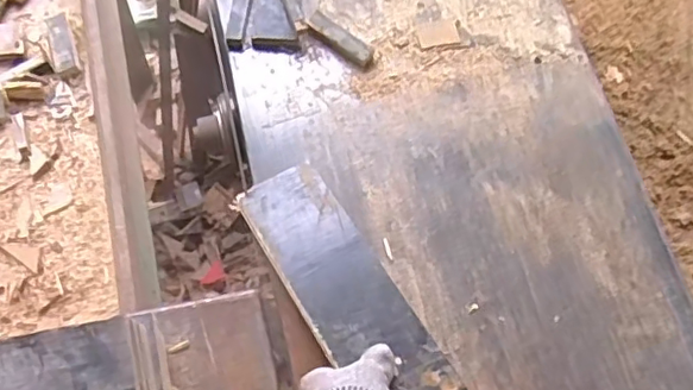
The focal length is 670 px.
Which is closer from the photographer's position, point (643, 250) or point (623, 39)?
point (643, 250)

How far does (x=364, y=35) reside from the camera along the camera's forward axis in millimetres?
755

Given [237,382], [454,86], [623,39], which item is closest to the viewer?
[237,382]

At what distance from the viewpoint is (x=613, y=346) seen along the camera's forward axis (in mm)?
632

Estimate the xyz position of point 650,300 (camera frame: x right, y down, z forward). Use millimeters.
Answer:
(279, 99, 650)

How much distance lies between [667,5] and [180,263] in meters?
1.29

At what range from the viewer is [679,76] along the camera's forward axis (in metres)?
1.61

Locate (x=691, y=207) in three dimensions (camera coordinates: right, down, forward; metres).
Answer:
(0.717, 0.031, 1.498)

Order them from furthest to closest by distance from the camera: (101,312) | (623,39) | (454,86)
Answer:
(623,39) → (454,86) → (101,312)

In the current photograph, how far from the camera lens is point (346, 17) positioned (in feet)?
2.50

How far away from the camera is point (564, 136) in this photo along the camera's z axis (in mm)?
719

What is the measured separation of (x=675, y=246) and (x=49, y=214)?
1261 millimetres

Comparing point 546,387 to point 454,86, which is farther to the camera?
point 454,86

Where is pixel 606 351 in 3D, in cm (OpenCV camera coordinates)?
(23.5, 14.3, 63.0)

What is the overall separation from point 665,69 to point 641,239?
1.08 meters

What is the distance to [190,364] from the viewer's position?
59.1cm

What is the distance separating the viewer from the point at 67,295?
0.66 m

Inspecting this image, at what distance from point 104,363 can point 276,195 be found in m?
0.25

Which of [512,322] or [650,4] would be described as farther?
[650,4]

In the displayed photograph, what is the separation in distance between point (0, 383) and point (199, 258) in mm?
622

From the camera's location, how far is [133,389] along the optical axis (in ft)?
1.42

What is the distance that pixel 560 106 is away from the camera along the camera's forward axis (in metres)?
0.73

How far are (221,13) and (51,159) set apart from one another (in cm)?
25.0
